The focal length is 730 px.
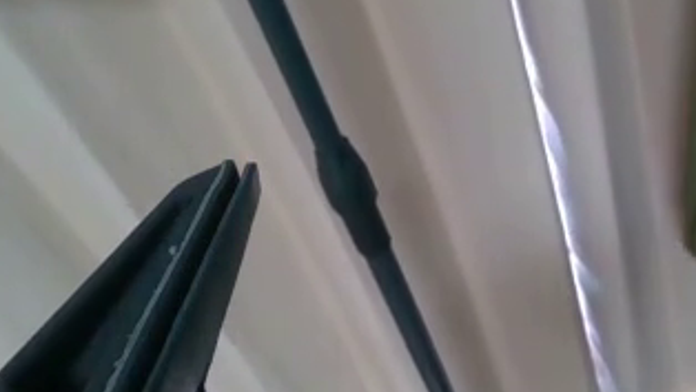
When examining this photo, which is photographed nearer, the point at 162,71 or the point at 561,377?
the point at 162,71

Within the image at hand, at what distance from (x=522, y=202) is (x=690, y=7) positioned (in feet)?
0.842

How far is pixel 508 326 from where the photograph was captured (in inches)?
35.42

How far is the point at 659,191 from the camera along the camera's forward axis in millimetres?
759

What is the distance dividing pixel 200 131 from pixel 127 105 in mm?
66

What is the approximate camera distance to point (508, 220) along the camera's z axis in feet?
2.543

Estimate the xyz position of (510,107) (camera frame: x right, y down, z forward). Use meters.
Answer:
(0.155, -0.085, 0.676)

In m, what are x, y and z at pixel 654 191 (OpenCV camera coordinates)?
(0.340, -0.006, 0.762)

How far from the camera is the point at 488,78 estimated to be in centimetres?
66.0

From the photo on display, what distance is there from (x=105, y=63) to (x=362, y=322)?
1.338 ft

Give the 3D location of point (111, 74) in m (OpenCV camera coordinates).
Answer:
(-0.199, -0.104, 0.655)

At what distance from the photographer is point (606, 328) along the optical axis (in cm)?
86.0

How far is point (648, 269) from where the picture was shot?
2.735ft

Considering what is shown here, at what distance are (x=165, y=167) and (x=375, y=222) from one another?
26.7 cm

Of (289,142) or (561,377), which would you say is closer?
(289,142)

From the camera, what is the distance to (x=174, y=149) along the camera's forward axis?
0.709 metres

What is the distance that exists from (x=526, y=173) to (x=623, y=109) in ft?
0.384

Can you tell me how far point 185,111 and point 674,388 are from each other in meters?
0.786

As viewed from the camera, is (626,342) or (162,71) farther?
(626,342)

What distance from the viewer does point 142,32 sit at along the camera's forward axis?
0.637 m

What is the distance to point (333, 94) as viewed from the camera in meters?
0.675
